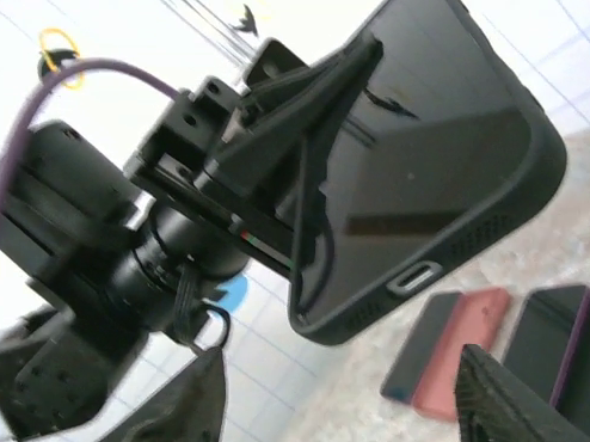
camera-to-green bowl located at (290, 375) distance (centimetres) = Not visible
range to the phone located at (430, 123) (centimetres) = 11.2
